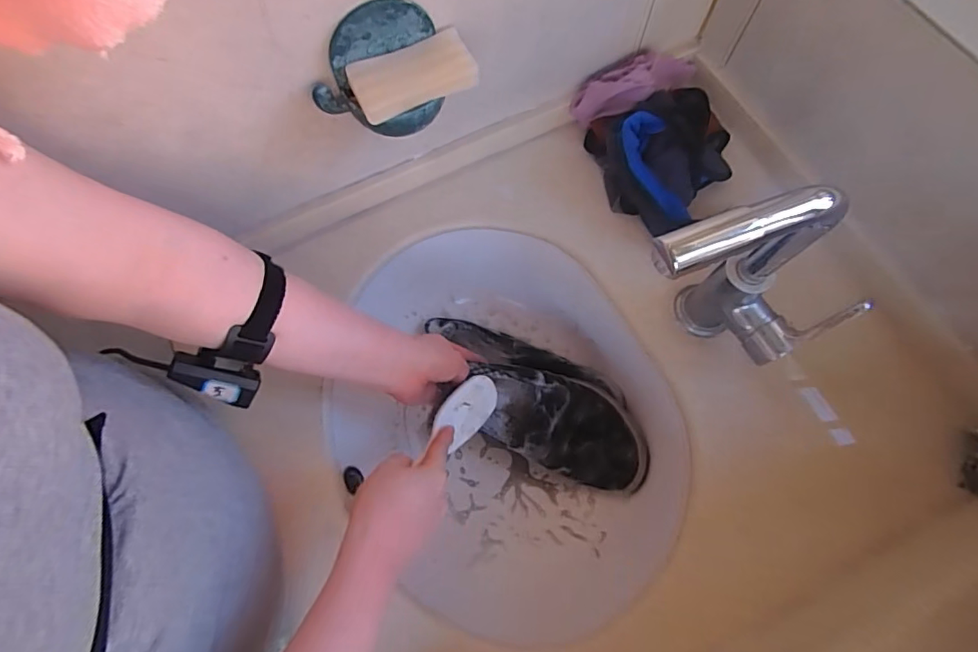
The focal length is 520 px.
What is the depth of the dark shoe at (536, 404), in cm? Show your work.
Edges: (425, 331), (641, 432)
Actual size across the line of sight ≈ 28.4 cm
Apparent size = sqrt((641 - 425)^2 + (432 - 331)^2) = 238 px
Depth = focal length * actual size / apparent size = 520 * 28.4 / 238 = 62.1 cm
